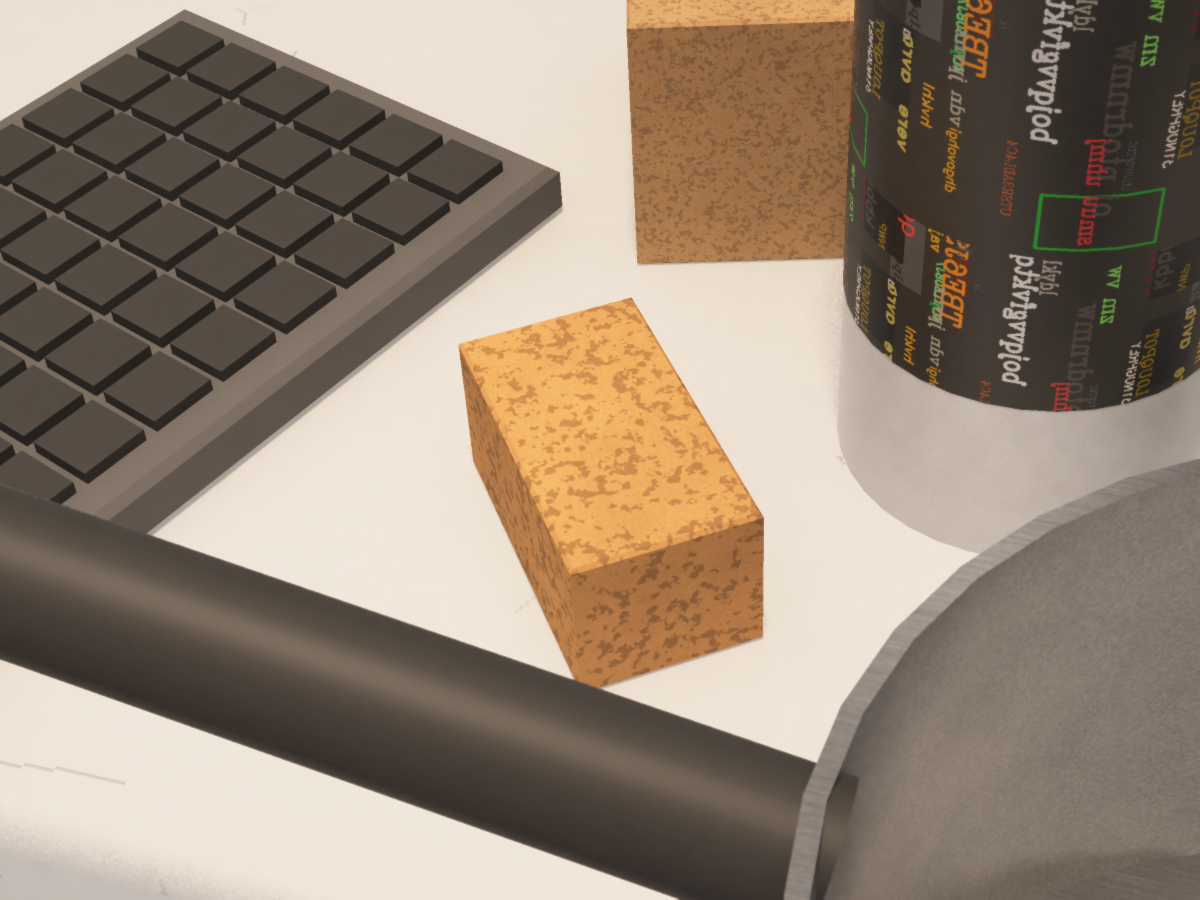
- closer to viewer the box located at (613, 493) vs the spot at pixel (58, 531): the spot at pixel (58, 531)
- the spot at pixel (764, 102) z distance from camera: 0.444 m
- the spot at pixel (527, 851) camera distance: 0.358 m
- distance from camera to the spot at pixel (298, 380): 0.437 m
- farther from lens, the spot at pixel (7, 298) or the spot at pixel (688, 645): the spot at pixel (7, 298)
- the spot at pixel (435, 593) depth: 0.404 m
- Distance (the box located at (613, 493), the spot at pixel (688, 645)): 0.034 m
